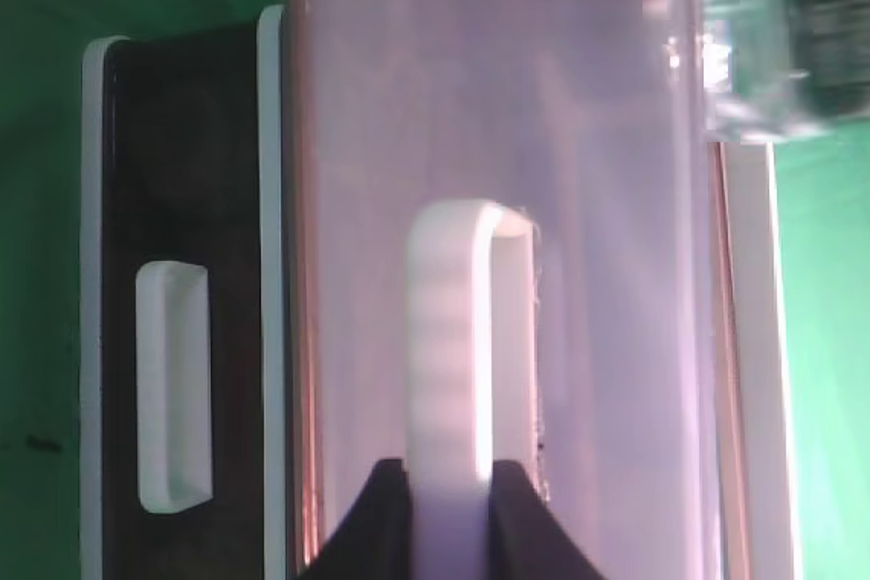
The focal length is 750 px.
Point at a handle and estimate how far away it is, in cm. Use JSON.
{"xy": [170, 289], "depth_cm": 31.1}
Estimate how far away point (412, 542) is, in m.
0.10
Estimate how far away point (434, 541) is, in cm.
9.8
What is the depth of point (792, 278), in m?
0.44
